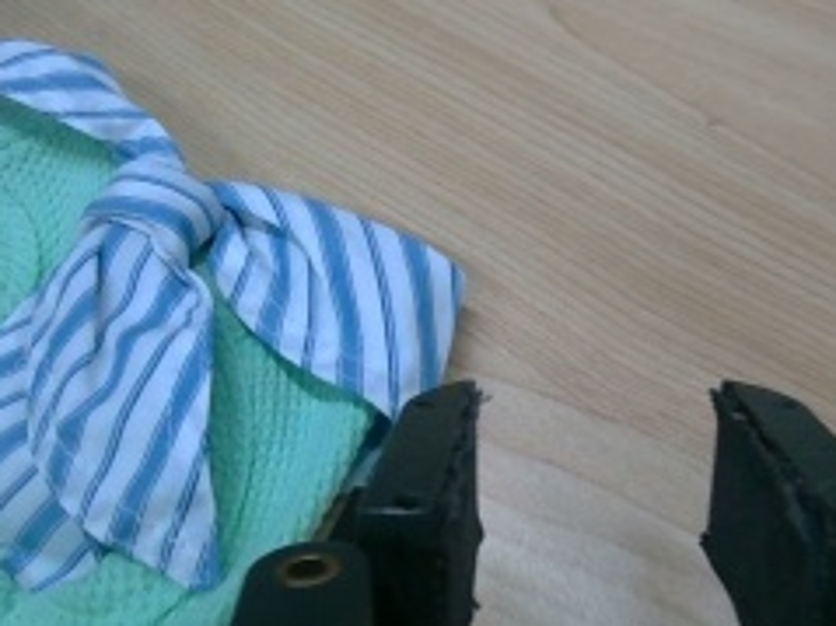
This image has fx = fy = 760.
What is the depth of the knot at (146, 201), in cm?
14.6
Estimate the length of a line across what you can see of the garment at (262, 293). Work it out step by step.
Real span ≈ 8.9 cm
Endpoints: (1, 326), (459, 270)
Apparent span = √((459 - 1)² + (326 - 270)²) = 461 px
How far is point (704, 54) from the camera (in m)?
0.20
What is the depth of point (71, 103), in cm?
16.1
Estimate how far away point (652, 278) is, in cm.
16.7
